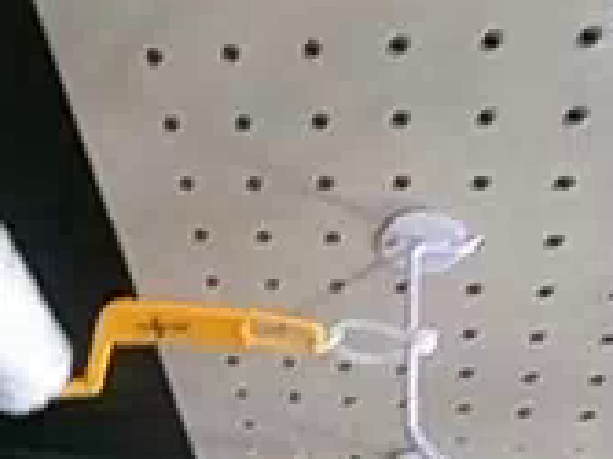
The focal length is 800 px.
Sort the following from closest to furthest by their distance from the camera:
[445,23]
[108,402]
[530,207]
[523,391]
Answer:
1. [445,23]
2. [530,207]
3. [523,391]
4. [108,402]

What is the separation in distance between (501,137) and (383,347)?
0.421 feet

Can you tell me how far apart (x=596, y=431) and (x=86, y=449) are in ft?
1.022

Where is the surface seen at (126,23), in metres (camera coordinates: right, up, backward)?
(-0.064, 0.072, -0.284)

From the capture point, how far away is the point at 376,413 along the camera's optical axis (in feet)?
1.378

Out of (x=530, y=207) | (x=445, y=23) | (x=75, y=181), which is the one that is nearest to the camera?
(x=445, y=23)

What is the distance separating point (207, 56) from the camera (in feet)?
0.947

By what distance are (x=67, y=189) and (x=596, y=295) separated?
0.764ft

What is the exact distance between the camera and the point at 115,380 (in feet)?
1.520

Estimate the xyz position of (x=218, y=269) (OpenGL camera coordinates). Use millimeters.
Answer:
(-41, -19, -362)

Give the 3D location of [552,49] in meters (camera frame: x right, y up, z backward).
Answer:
(0.077, 0.056, -0.271)

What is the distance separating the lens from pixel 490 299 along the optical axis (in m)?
0.352

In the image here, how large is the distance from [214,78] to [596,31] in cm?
12.6

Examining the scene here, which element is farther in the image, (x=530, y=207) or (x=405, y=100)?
(x=530, y=207)

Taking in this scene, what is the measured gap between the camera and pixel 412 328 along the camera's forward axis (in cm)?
29.8

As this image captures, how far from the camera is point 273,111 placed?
0.988ft

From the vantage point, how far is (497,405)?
402 millimetres

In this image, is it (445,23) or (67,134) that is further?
(67,134)

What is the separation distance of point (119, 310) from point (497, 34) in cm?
17.0

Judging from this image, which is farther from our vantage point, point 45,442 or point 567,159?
point 45,442

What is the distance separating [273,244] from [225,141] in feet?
0.181

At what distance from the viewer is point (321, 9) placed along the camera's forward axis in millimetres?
272

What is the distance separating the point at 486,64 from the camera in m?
0.278
